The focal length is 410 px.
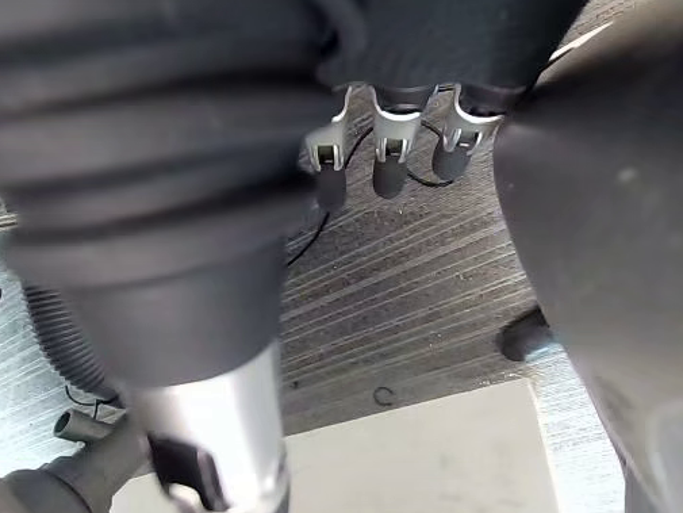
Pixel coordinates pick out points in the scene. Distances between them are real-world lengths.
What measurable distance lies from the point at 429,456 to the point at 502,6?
61.9cm

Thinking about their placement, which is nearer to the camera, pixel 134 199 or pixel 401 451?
pixel 134 199

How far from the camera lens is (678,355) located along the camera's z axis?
6.7 centimetres

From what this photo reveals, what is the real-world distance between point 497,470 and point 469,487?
0.135ft

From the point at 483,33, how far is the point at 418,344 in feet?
2.118

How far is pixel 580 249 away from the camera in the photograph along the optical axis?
8.4cm

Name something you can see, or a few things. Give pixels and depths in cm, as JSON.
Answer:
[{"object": "grey floor", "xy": [424, 299], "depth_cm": 65.6}]

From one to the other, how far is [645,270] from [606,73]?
3.3 centimetres

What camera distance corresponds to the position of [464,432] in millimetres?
598

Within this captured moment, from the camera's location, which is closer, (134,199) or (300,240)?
(134,199)

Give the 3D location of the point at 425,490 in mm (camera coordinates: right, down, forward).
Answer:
(111, 308, 531)

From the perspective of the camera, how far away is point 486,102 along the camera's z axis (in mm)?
112

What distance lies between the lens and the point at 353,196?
63.3cm

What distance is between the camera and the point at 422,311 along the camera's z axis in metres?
0.662

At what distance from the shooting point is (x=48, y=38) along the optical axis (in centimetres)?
3.7

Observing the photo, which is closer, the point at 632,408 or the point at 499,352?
the point at 632,408

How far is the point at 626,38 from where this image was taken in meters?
0.062

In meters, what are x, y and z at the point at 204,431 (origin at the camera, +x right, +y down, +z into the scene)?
(-0.019, 0.024, 0.056)
